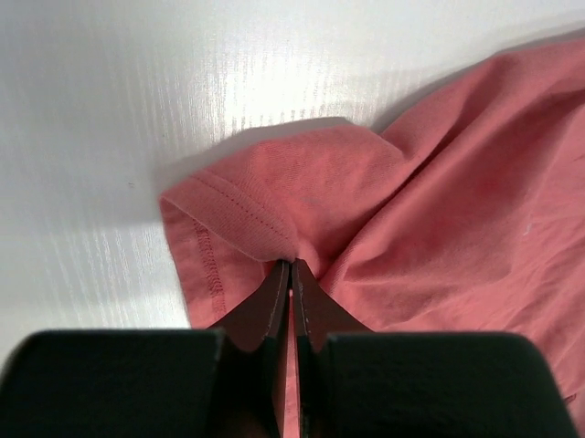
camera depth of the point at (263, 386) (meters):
0.053
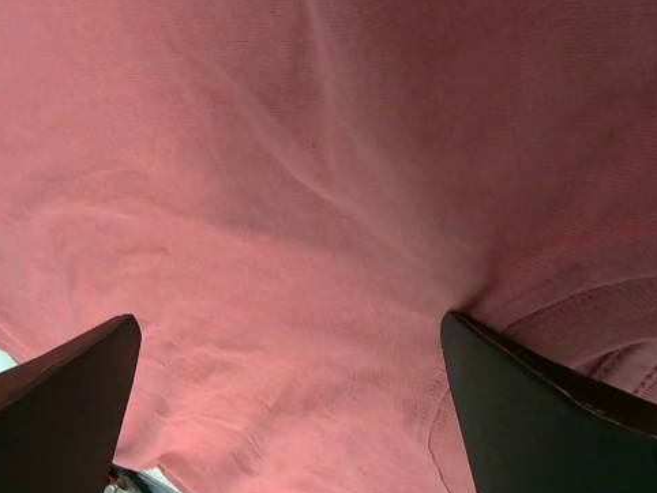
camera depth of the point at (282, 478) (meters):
0.297
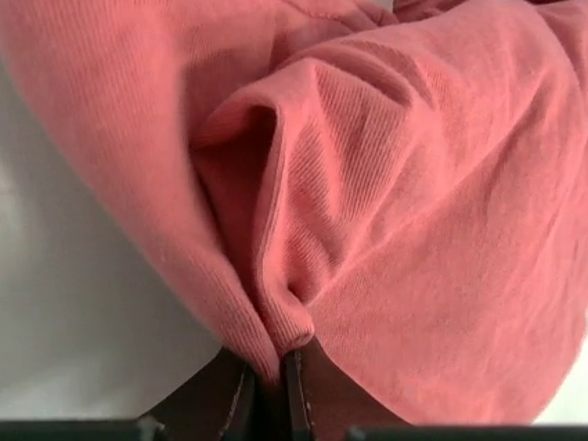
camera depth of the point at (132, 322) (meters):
0.135
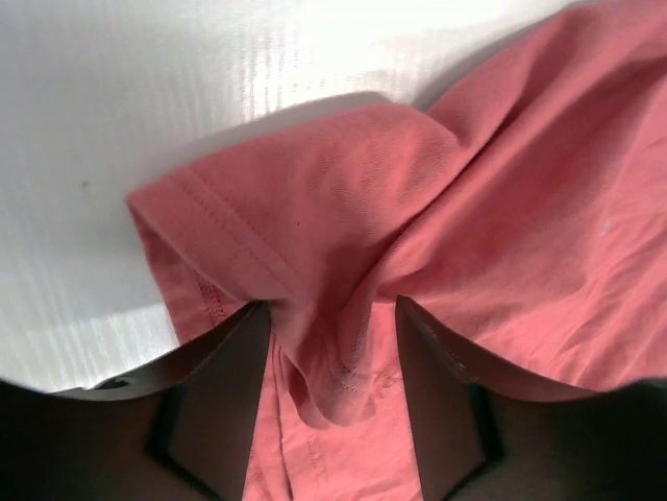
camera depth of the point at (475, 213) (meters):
0.174
